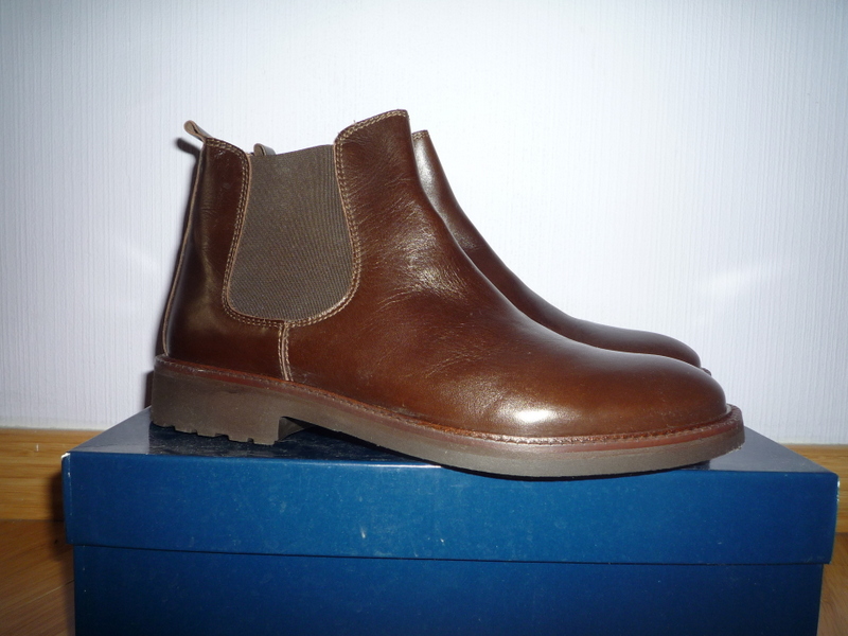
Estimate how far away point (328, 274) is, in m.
0.254
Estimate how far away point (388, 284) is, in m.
0.254
